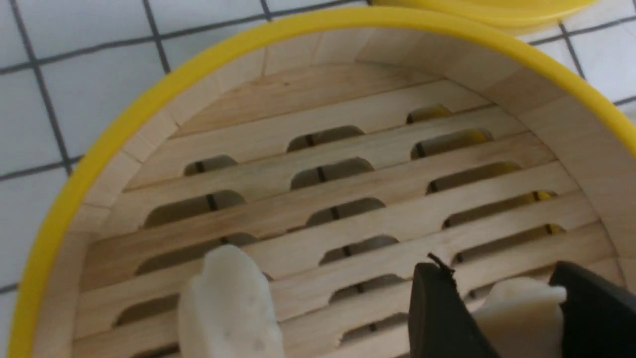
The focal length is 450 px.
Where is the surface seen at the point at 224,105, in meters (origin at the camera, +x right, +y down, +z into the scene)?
(-0.038, -0.031, 0.176)

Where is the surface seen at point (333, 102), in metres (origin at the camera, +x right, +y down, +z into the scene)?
(0.005, -0.034, 0.186)

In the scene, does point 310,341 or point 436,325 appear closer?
point 436,325

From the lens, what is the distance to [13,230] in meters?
0.169

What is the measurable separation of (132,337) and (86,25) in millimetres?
127

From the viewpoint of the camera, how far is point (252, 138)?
177 mm

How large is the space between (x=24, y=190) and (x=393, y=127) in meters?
0.147

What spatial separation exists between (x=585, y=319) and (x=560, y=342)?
0.46 inches

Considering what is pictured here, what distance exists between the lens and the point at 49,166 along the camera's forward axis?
0.575ft

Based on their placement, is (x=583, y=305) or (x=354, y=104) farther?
(x=354, y=104)

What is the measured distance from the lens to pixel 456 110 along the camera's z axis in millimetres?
195

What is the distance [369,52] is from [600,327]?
0.126 m

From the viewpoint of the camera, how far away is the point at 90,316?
153 millimetres

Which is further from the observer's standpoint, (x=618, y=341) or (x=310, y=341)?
(x=310, y=341)

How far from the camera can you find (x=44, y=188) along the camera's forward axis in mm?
173

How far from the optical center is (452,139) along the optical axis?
0.196 metres

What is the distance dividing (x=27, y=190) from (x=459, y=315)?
164mm

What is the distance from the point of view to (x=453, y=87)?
0.195 m

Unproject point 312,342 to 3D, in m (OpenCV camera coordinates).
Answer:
(-0.003, 0.058, 0.165)

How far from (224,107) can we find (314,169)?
43 millimetres

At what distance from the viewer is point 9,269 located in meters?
0.167
